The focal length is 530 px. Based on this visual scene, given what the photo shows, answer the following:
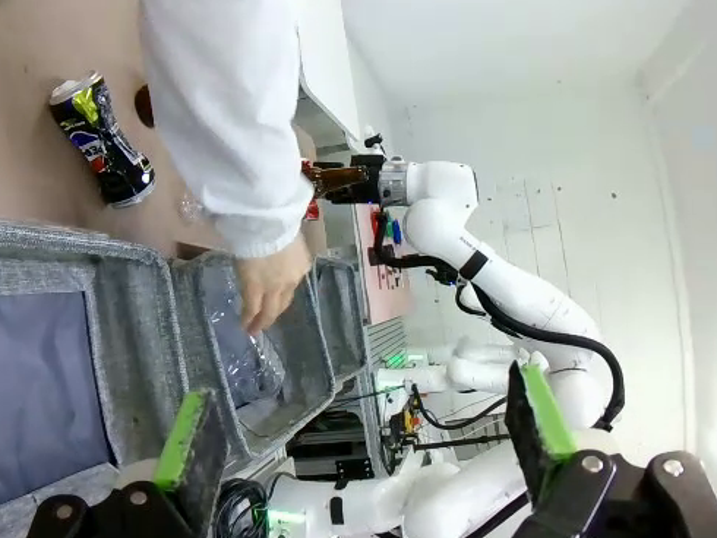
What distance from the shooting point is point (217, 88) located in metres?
0.340

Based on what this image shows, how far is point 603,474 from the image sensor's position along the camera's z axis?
0.088m

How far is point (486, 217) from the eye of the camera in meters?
3.586

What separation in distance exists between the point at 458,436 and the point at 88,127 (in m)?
2.442

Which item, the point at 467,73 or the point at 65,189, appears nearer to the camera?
the point at 65,189

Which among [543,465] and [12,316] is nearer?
[543,465]

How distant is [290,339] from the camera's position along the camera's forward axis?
781 mm

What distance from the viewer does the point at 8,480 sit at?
1.021ft

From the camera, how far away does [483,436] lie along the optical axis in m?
2.506

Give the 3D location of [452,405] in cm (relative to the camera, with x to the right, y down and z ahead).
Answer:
(45.4, 65.7, 247.0)

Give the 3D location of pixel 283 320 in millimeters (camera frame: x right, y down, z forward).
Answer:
(-112, 78, 783)

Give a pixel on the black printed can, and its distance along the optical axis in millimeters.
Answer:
(100, 141), 439 millimeters

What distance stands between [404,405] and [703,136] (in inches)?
83.65

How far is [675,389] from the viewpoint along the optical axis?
322.1cm

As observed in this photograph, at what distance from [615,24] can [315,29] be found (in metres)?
1.776

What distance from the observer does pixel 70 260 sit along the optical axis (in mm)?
423

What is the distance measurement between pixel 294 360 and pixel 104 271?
1.241 ft

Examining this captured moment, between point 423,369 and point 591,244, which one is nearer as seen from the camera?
point 423,369
